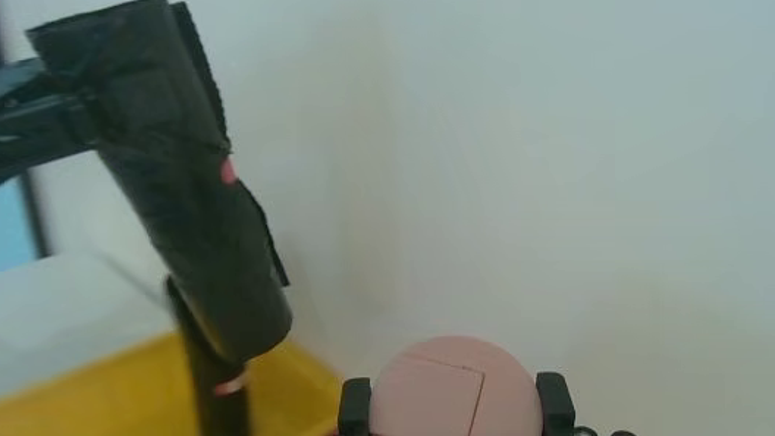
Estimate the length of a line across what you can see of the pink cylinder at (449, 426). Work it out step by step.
True size: about 4.8 cm
Endpoints: (370, 431), (542, 421)
Apparent size = sqrt((542 - 370)^2 + (431 - 421)^2) = 172 px
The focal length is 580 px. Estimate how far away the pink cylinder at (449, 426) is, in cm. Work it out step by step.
Depth = focal length * true size / apparent size = 580 * 4.8 / 172 = 16.2 cm
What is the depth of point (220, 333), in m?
0.27
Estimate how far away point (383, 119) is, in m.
0.35
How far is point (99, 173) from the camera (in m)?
0.65
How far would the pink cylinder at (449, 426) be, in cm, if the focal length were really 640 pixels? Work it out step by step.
Depth = focal length * true size / apparent size = 640 * 4.8 / 172 = 17.9 cm
